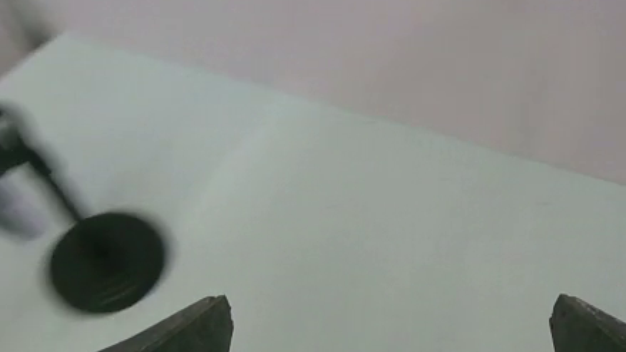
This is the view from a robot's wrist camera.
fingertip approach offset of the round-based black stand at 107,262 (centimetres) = 22.6
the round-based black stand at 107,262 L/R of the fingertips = left
